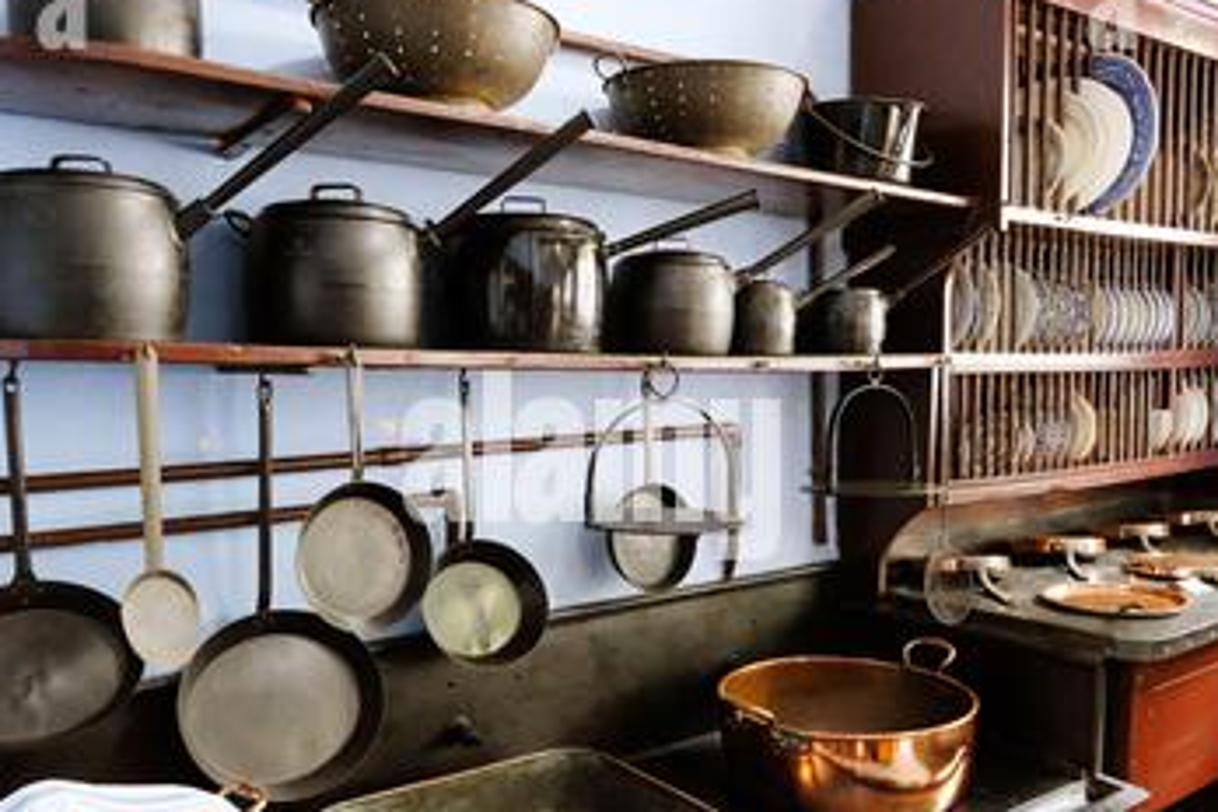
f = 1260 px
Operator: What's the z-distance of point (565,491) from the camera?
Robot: It's about 195.8 centimetres away.
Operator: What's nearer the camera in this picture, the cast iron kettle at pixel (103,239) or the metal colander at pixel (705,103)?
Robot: The cast iron kettle is the nearer one.
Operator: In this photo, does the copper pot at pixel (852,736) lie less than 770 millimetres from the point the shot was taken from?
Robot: No.
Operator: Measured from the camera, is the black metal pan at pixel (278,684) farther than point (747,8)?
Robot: No.
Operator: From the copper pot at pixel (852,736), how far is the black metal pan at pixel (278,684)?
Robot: Roughly 74.8 centimetres in a straight line.
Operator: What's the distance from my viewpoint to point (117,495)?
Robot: 156.6 centimetres or so.
